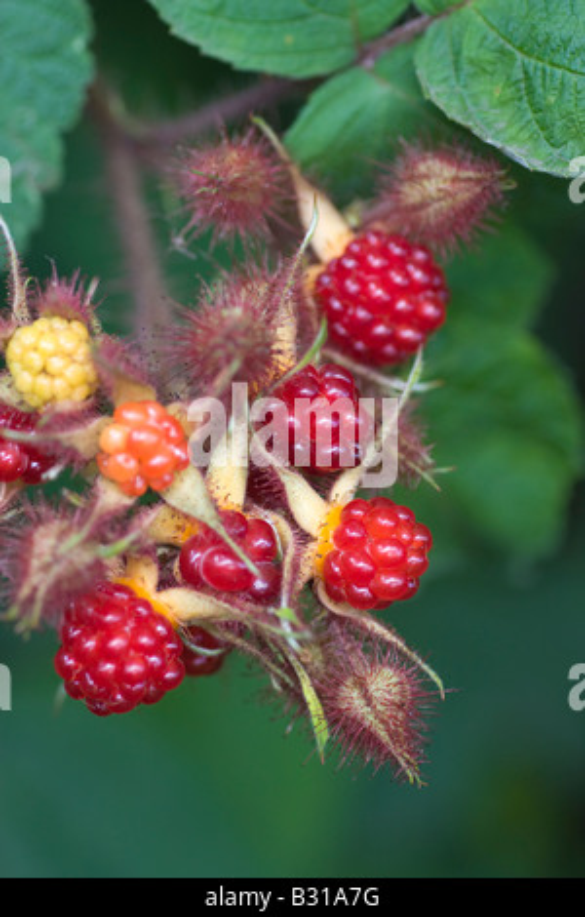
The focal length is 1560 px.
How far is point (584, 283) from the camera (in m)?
0.241
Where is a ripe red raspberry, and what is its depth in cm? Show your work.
Location: (383, 297)
Opposite edges: (367, 361), (396, 237)
Apparent size = sqrt((396 - 367)**2 + (361 - 237)**2) = 127 px
Physical size ~ 1.4 cm
Depth = focal length * physical size / apparent size = 1560 * 1.4 / 127 = 17.2 cm
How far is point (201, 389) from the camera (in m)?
0.149
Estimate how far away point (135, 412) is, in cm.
14.6
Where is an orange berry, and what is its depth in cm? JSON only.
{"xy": [143, 447], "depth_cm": 14.4}
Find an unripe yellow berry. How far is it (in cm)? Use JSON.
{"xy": [51, 361], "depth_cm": 14.6}
